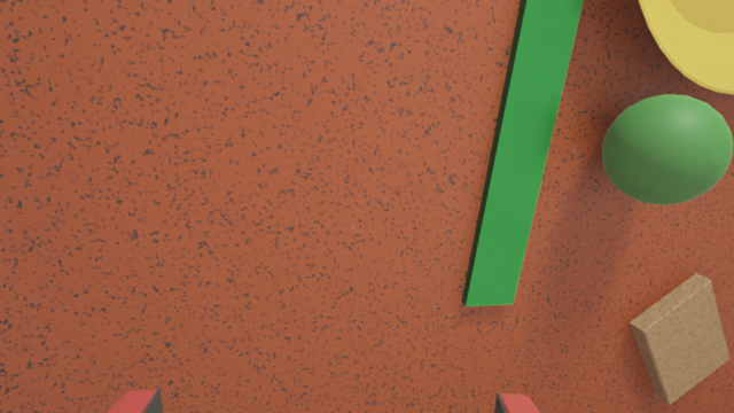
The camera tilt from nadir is 25 degrees.
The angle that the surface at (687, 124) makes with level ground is 48 degrees.
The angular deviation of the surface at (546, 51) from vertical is 90 degrees.
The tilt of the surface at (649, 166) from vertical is 30 degrees.
